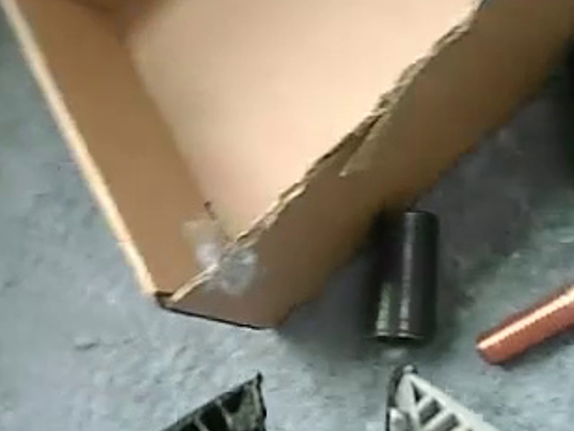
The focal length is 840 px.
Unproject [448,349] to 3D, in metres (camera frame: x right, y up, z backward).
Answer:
(0.043, -0.036, -0.223)

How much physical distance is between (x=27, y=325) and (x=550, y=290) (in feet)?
0.637

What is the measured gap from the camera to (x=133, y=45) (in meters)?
0.321

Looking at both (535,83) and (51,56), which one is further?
(51,56)

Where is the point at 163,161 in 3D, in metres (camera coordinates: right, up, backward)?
(-0.040, 0.017, -0.274)

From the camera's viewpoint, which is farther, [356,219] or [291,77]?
[291,77]

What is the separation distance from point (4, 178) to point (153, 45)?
8.6cm

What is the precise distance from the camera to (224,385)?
25.8 cm

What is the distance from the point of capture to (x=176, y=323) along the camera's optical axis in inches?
10.85

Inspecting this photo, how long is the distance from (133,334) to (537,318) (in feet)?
0.457

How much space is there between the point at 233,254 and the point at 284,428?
0.203 ft

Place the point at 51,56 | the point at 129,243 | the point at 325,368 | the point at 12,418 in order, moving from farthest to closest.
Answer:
the point at 12,418 → the point at 51,56 → the point at 325,368 → the point at 129,243

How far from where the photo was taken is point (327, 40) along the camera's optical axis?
27.3 cm

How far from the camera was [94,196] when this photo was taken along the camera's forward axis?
31.5 cm

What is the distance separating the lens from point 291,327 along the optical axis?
0.251 m

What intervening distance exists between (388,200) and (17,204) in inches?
6.67

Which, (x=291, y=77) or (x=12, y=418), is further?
(x=12, y=418)

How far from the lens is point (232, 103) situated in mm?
287

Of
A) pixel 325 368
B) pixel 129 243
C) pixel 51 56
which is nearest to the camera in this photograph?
pixel 129 243

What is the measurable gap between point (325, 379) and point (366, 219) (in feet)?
0.157

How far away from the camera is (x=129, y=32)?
1.064 ft

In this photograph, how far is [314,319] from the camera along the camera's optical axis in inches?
9.75

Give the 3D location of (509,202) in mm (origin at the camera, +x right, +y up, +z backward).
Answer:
(60, 3, -225)
